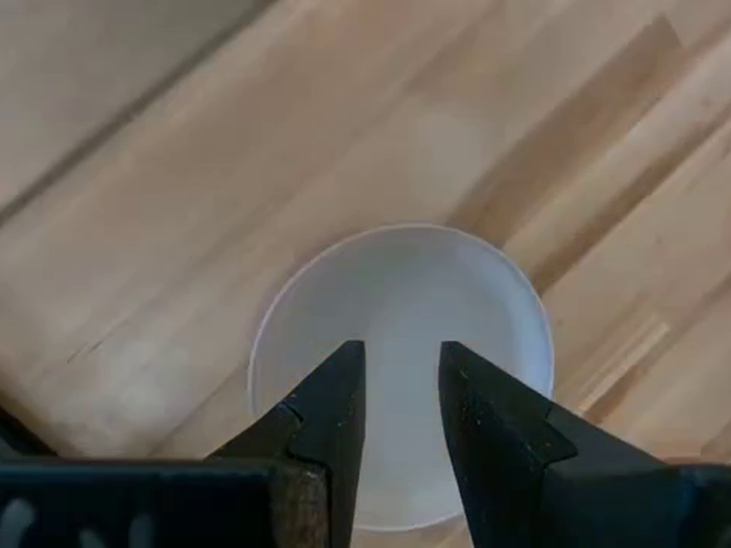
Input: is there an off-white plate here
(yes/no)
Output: yes
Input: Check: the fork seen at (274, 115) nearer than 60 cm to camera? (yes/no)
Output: I don't see the fork anywhere in the frame.
